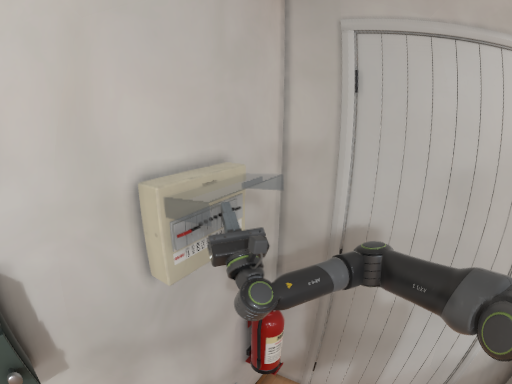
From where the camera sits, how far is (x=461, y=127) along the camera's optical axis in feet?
2.284

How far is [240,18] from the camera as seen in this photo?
2.309ft

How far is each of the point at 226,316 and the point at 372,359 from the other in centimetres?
85.6

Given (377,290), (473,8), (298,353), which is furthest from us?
(298,353)

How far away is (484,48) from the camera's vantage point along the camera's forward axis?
1.841 feet

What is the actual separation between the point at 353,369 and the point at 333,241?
0.834m

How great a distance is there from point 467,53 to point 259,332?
4.448ft

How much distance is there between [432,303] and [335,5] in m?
1.053

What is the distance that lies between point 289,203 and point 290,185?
0.083 metres

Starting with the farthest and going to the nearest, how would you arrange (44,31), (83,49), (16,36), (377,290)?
(377,290) → (83,49) → (44,31) → (16,36)

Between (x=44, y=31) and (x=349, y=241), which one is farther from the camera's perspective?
(x=349, y=241)

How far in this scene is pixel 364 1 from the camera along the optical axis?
2.459 feet

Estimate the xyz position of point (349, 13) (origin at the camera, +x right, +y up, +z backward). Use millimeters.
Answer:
(367, 700, -797)

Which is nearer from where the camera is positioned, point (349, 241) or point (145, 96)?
point (145, 96)

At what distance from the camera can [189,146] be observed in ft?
2.103

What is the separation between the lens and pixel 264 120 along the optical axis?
93.5cm

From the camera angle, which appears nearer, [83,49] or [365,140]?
[83,49]

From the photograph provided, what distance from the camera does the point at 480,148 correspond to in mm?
670

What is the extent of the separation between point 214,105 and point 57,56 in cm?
44.5

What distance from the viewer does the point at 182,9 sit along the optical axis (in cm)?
51.3

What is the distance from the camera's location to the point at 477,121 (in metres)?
0.655

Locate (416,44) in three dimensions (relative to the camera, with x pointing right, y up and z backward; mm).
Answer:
(587, 539, -706)

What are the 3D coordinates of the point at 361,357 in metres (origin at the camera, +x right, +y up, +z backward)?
(0.569, -0.893, -1.111)
